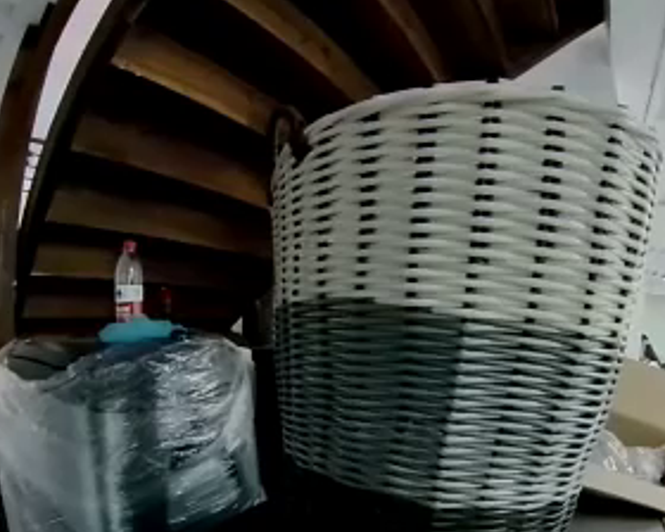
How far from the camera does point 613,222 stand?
0.639 feet

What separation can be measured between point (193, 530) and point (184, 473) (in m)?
0.151

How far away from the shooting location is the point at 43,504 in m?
0.503

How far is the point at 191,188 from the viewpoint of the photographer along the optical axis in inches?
56.52

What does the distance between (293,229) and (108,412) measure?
0.534m

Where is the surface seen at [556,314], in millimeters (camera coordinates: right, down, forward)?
(140, 23, 203)

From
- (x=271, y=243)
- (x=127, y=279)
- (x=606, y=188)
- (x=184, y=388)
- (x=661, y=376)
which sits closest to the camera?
(x=606, y=188)

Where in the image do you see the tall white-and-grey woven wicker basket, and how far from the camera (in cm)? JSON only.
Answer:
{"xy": [459, 326], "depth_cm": 22.0}

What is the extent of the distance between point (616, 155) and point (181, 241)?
64.08 inches

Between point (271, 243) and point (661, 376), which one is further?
point (271, 243)

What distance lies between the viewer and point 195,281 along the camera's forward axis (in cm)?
188.0

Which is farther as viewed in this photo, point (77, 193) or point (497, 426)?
point (77, 193)

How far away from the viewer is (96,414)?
0.548 m

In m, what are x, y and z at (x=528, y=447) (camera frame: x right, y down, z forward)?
(0.141, 0.121, 0.209)

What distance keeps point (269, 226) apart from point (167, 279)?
2.004 feet

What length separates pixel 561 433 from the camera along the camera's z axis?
0.208 meters

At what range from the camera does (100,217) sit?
1.289 meters

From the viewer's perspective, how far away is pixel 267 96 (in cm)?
136.3
